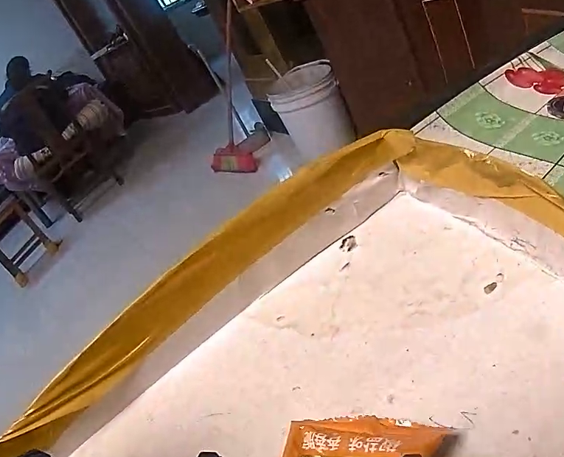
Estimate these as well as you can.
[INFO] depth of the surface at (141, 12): 326.8 cm
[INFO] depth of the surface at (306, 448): 15.3 cm
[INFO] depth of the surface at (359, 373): 18.6 cm
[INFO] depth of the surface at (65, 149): 277.9 cm
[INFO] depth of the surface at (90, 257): 235.8 cm
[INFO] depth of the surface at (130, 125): 436.2 cm
